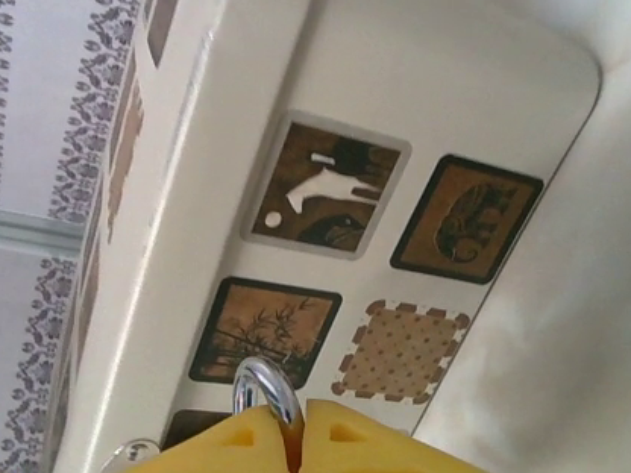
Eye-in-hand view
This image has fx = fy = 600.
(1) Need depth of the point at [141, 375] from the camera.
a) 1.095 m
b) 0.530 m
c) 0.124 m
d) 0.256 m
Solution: c
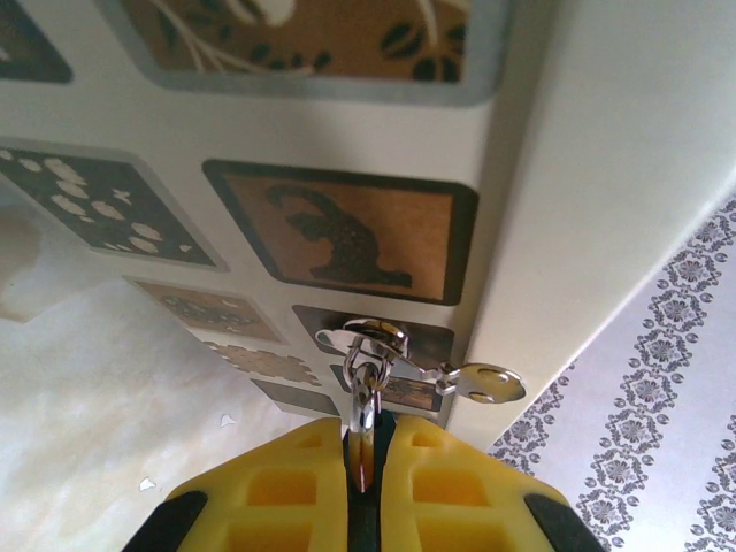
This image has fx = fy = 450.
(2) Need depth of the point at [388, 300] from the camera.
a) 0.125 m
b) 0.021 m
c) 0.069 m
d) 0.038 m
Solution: c
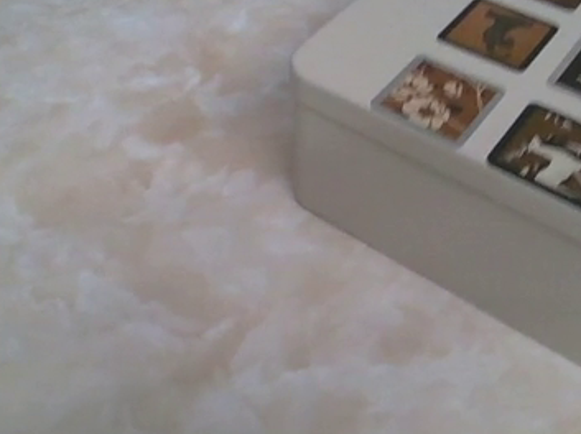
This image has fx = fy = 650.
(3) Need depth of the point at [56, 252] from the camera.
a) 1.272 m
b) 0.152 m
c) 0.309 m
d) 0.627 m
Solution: c
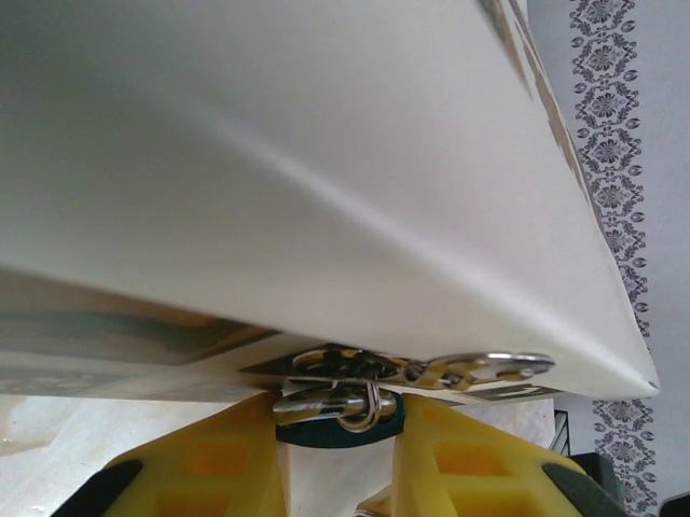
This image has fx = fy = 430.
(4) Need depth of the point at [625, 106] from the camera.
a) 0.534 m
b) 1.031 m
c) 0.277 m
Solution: a
